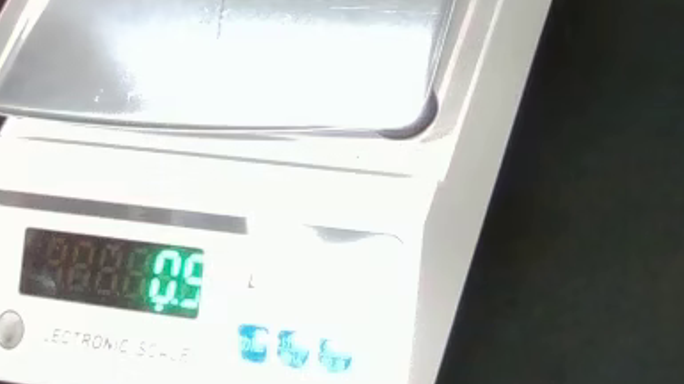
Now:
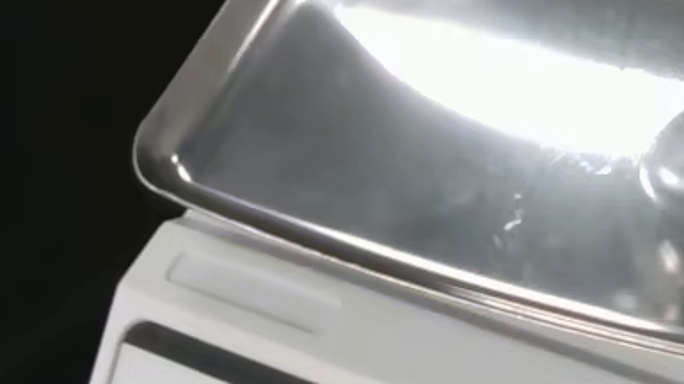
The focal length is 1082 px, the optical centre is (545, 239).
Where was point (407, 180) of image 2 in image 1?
[114, 84]
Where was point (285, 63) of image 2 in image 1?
[42, 37]
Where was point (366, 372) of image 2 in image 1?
[108, 186]
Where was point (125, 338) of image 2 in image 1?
out of view
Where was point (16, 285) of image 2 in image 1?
out of view
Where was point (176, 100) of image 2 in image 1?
out of view
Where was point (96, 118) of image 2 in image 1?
out of view
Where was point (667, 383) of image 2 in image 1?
[261, 160]
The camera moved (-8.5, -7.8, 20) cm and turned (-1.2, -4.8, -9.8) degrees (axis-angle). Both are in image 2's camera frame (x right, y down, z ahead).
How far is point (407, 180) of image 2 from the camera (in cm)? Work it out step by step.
Match in image 1: (114, 84)
Lens distortion: small
Without the rotation = (114, 84) rotated by (1.2, 4.8, 9.8) degrees = (247, 4)
Shift in y = 4 - 180 = -176 px
Pixels from centre = 4 - 239 = -235 px
Depth = (focal length * move down - pixels from centre * move ahead) / shift = (1082 * (-7.8) - (-235) * 20) / (-176) = (-8439.6 - (-4700)) / (-176) = -3739.6 / (-176) = 21.2 cm
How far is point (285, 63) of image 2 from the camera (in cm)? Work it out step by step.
Match in image 1: (42, 37)
Lens distortion: too large to triangulate
Depth by eye ~ 23.5 cm
